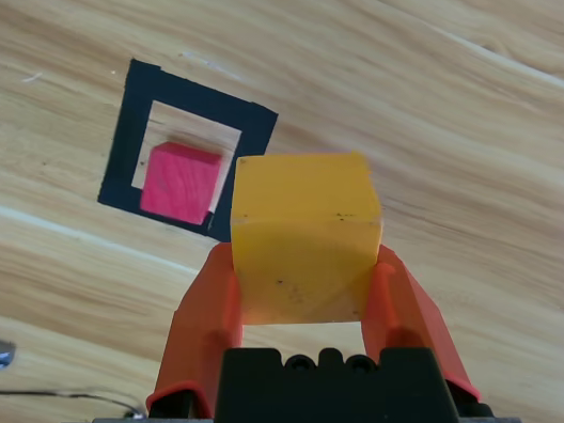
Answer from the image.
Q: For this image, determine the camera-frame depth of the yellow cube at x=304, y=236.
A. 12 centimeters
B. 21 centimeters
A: A. 12 centimeters
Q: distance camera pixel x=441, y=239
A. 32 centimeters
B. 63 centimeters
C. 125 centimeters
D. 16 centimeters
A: A. 32 centimeters
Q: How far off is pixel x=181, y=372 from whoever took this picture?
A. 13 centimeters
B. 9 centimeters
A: B. 9 centimeters
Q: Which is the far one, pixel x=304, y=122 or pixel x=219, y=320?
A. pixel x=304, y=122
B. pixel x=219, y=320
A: A. pixel x=304, y=122
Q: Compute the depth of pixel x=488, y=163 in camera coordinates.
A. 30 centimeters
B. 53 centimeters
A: A. 30 centimeters
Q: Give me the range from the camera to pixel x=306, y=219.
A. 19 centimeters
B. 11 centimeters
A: B. 11 centimeters
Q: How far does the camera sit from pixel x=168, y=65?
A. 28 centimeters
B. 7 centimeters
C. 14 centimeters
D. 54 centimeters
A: A. 28 centimeters
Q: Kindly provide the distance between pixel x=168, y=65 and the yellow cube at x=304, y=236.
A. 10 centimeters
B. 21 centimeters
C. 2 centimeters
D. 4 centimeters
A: B. 21 centimeters
